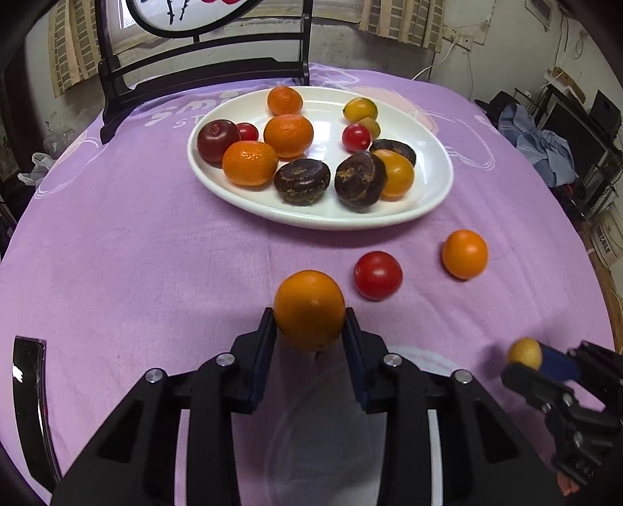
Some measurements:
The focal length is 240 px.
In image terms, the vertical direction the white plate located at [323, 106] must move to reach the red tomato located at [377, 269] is down.
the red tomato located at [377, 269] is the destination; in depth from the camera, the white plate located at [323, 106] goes closer
